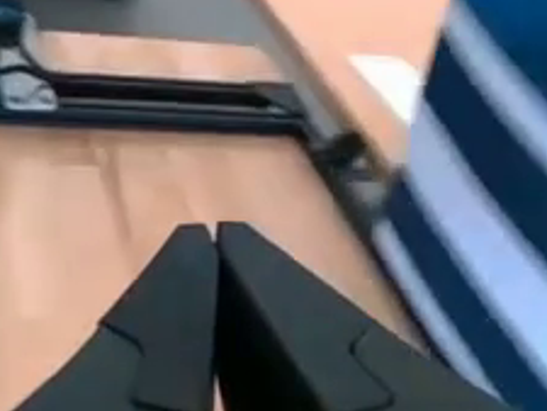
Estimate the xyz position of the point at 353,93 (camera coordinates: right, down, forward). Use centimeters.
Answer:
(9.2, -13.6, 97.1)

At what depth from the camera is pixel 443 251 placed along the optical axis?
0.670 metres

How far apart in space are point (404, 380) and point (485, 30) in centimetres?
54.6

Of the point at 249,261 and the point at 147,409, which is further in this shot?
the point at 249,261

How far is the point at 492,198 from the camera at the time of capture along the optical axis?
595 millimetres

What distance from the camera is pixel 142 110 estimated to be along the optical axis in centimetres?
83.3

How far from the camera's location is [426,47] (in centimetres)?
113.1

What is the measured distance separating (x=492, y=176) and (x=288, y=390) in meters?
0.542

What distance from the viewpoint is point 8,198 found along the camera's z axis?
2.236 ft

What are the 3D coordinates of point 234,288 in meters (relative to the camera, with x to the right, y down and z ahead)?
(-0.004, 0.008, 0.084)

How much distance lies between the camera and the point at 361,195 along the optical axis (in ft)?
2.737

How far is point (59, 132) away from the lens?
77.5 centimetres

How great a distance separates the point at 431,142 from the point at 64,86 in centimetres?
38.7

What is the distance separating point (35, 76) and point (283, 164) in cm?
27.9

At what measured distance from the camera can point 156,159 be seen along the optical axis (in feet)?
2.599

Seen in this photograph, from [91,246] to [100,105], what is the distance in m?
0.203

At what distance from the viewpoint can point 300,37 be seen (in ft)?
3.432

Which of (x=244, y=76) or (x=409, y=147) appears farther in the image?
(x=244, y=76)

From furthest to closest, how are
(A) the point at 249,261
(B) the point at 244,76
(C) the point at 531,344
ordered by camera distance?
(B) the point at 244,76, (C) the point at 531,344, (A) the point at 249,261

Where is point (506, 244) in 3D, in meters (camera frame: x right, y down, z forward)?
(0.159, 0.025, 0.590)

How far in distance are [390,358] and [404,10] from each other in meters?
1.194

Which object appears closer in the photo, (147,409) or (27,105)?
(147,409)

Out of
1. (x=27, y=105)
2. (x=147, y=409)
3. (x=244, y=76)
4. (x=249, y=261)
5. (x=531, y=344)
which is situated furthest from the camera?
(x=244, y=76)
